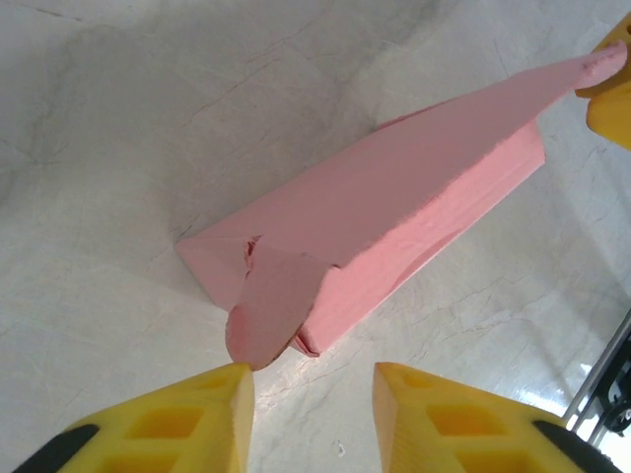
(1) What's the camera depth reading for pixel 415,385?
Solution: 7.8 centimetres
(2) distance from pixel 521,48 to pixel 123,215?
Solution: 35.6 centimetres
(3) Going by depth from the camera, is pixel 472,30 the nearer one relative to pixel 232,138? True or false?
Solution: false
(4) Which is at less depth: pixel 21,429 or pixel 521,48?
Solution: pixel 21,429
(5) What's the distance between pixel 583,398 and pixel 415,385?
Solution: 41.4 centimetres
